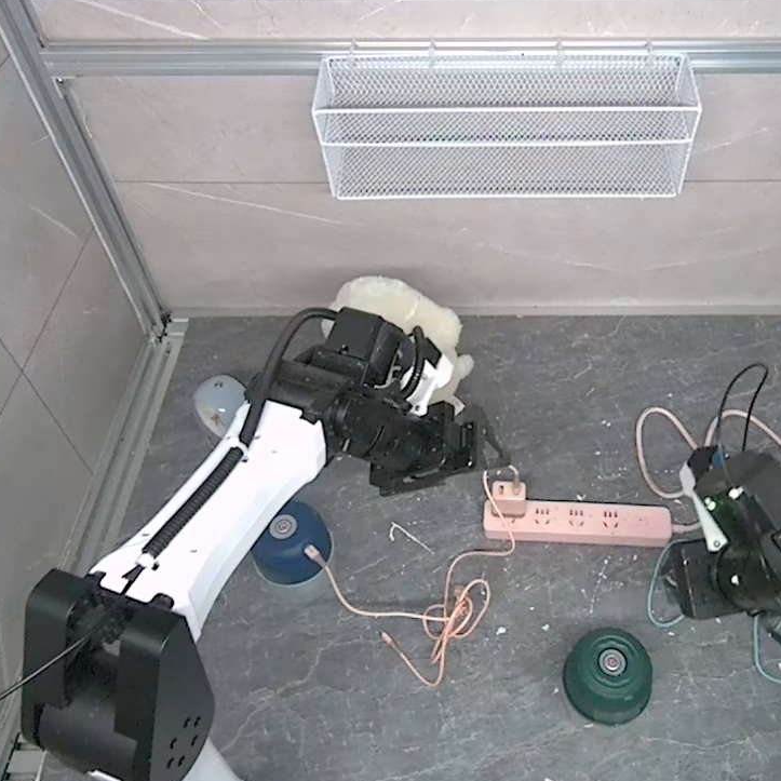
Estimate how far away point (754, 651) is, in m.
0.881
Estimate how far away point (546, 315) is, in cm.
123.2
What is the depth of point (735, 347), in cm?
119.2
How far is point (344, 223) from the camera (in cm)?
115.1
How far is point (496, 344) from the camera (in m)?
1.193
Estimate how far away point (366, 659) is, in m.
0.890
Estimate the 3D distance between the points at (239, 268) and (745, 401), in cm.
78.1
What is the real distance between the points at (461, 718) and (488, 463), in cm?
30.4
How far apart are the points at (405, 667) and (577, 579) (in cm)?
22.6
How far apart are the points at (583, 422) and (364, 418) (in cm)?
50.9
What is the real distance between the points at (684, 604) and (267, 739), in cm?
47.2
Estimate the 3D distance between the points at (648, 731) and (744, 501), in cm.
37.9
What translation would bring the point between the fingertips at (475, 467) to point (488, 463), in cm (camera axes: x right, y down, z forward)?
1.4, -1.1, -7.5
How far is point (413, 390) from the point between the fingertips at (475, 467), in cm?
13.5
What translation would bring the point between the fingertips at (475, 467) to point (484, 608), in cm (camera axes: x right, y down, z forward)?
0.9, 16.4, 5.5
